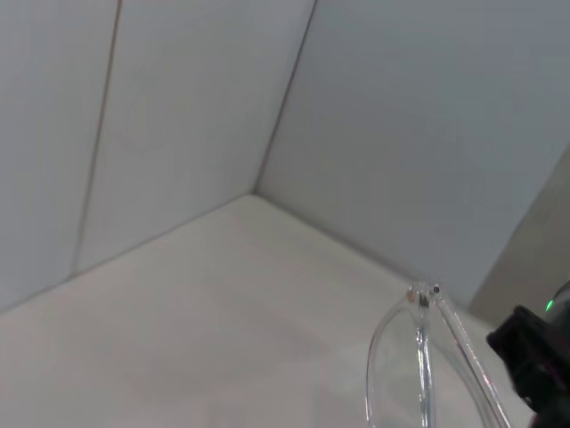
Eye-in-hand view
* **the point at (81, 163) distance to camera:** 519 millimetres
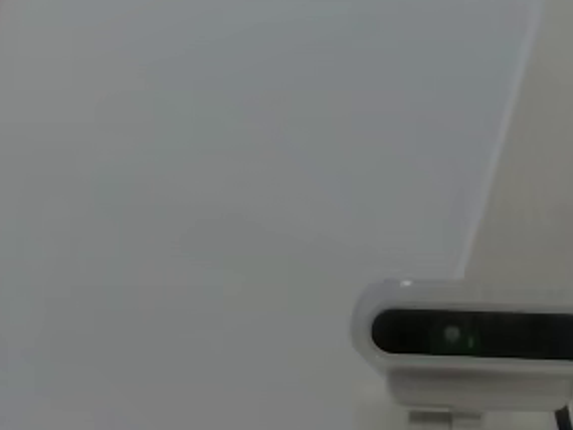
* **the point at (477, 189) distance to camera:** 897 millimetres
